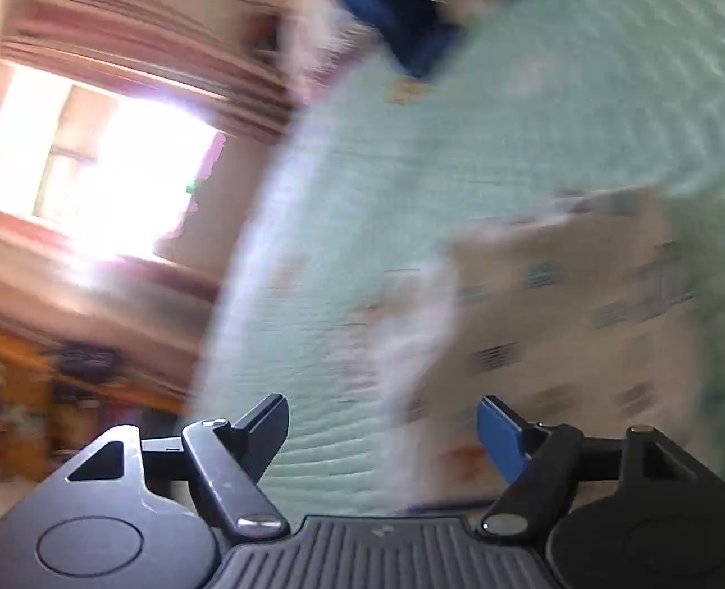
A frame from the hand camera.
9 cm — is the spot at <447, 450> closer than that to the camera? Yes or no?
no

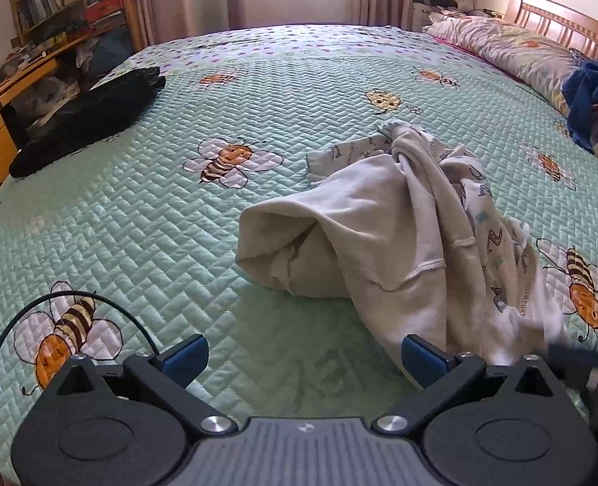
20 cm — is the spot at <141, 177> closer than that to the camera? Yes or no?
no

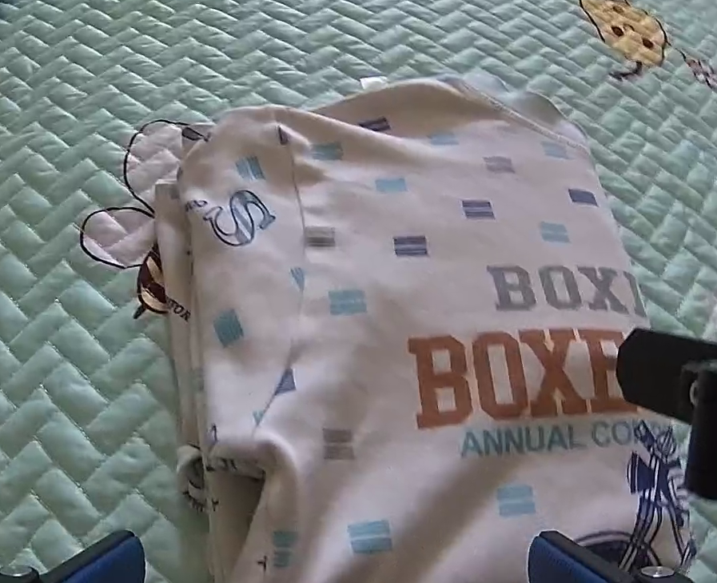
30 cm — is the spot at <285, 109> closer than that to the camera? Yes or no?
yes

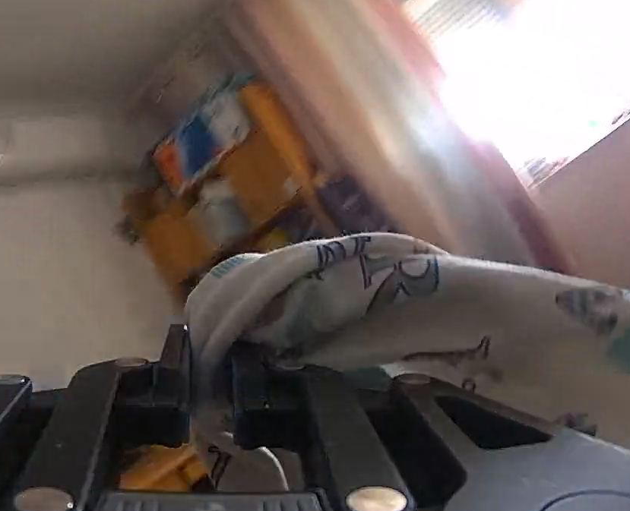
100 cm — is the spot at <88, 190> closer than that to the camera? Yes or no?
no

